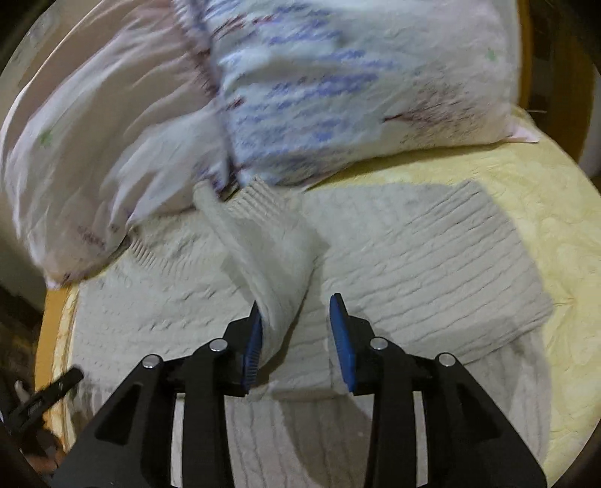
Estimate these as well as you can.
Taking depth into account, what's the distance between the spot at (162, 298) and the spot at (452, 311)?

Looks like 24.6 cm.

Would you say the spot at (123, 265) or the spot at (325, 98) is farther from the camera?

The spot at (123, 265) is the more distant one.

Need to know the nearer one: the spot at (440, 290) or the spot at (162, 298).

That would be the spot at (440, 290).

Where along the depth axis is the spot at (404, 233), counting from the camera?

The depth is 16.9 cm.

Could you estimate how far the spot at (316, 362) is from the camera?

The camera is 13.2 cm from the spot at (316, 362).

